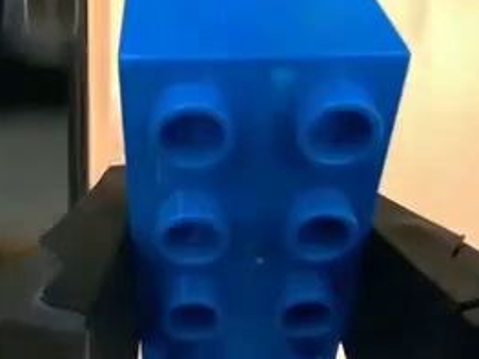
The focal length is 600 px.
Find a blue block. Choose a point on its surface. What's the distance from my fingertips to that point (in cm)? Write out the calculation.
Where the fingertips would meet: pixel (237, 196), depth ≈ 10.9 cm
Blue block: pixel (264, 64), depth ≈ 6.6 cm
Forward = object depth − fingertip depth = 6.6 − 10.9 = -4.3 cm
Right of the fingertips ≈ -0.1 cm
Down from the fingertips ≈ -2.2 cm
Distance = √(forward² + right² + down²) = √((-4.3)² + (-0.1)² + (-2.2)²) = 4.8 cm
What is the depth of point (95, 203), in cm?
9.0
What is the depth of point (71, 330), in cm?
5.7
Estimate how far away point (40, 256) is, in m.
0.07
